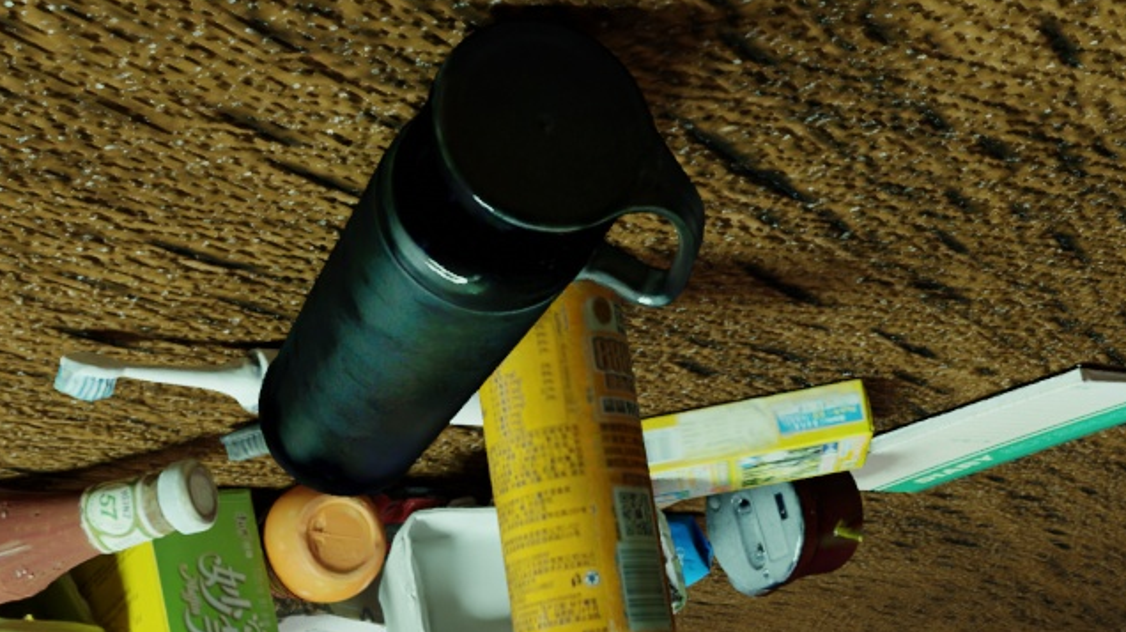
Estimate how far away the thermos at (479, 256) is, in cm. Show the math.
Opposite edges: (259, 425), (672, 154)
Real size across the line of sight ≈ 15.8 cm
Size in the image = √((672 - 259)² + (425 - 154)²) = 494 px
Focal length ≈ 1620 px
Depth = focal length × real size / size in the image = 1620 × 15.8 / 494 = 51.8 cm
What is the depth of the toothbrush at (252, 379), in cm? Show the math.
Opposite edges: (55, 374), (481, 401)
Real size across the line of sight ≈ 17.4 cm
Size in the image = √((481 - 55)² + (401 - 374)²) = 427 px
Depth = focal length × real size / size in the image = 1620 × 17.4 / 427 = 66.0 cm
